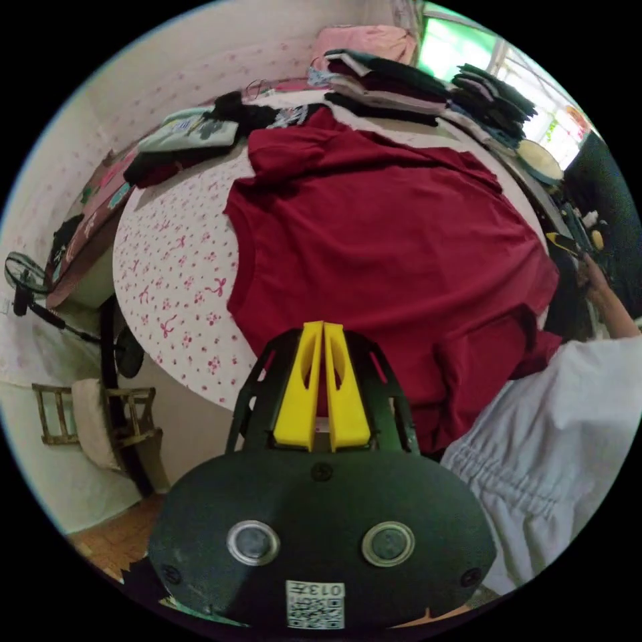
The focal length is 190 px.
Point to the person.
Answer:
(568,429)

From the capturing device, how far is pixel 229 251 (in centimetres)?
24.8

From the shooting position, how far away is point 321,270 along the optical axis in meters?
0.230

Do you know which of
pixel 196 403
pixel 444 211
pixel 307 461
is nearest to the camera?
pixel 307 461

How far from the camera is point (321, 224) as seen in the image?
249 mm

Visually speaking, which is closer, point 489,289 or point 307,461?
point 307,461

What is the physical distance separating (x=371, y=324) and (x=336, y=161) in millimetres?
304

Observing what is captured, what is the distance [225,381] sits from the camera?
21.0 centimetres

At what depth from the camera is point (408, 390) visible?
0.200 metres

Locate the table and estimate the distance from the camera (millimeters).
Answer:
[174, 267], 244 millimeters

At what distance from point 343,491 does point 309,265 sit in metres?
0.227

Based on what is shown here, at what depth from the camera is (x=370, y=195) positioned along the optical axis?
267 mm

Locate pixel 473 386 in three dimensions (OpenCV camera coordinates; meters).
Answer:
(0.177, 0.072, 0.174)

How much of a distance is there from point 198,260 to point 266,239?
0.379 feet

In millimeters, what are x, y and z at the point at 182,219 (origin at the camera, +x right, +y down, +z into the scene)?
(-275, -207, 268)

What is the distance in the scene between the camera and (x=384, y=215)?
0.257m

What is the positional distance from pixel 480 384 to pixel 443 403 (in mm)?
53

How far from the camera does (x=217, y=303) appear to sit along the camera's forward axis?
23.0 centimetres
